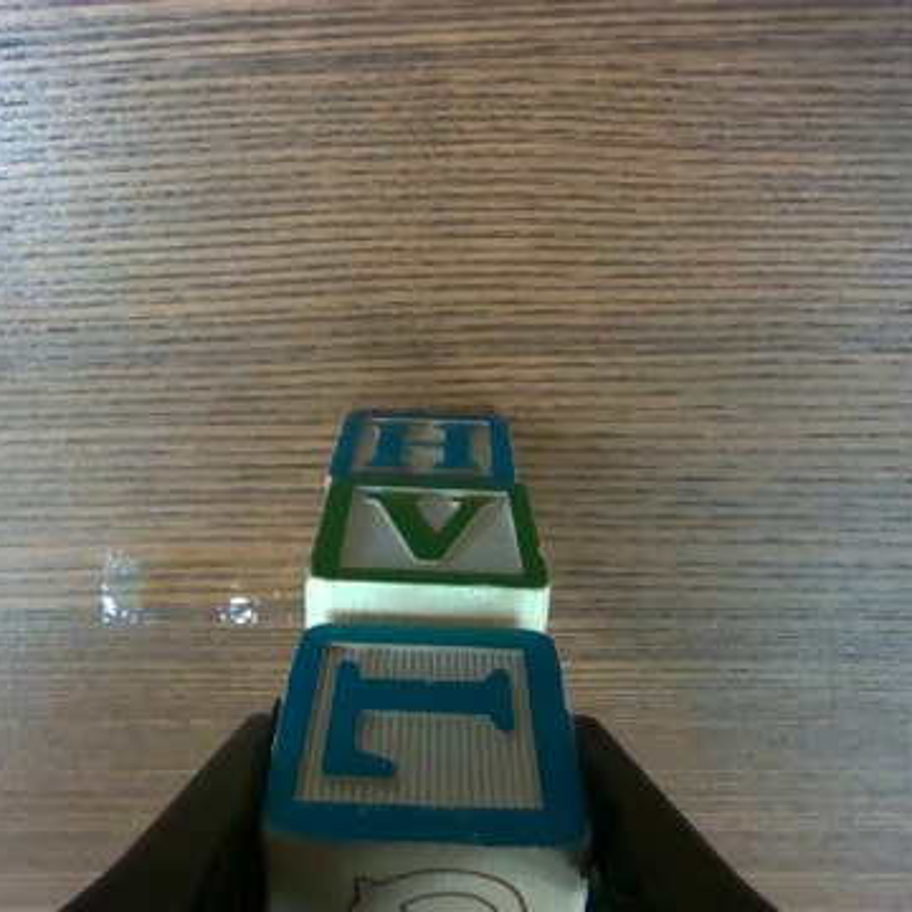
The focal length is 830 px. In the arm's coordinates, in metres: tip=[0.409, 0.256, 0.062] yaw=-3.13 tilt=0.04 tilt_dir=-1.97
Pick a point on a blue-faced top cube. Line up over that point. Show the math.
Blue-faced top cube: pixel (396, 444)
Spot straight below the gripper: (421, 493)
Gap right in the image ≈ -0.004 m
Gap up in the image ≈ 0.018 m
Image right, in the arm's axes = (cos(yaw), sin(yaw)) = (cos(-3.13), sin(-3.13)) = (-1.000, -0.012)
Image up, in the arm's axes = (-sin(yaw), cos(yaw)) = (0.012, -1.000)
Move = gap right × image right + gap up × image up = -0.004 × (-1.000, -0.012) + 0.018 × (0.012, -1.000) = (0.004, -0.018) m
Goal = tip + move = (0.409, 0.256) + (0.004, -0.018) = (0.413, 0.238) m
Distance to move = √(0.004² + (-0.018)²) = 0.018 m
Lined up already (within 0.02 m)? 0.018 < 0.02, so yes
